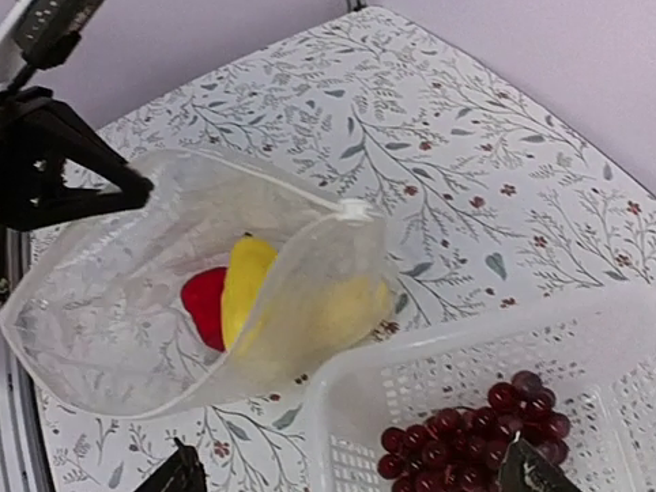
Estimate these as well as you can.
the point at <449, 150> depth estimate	524 mm
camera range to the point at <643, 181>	450 mm
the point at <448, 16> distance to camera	633 mm
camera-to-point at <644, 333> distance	273 mm
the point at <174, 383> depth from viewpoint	415 mm
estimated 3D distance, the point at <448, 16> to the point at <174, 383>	622 mm
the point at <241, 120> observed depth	639 mm
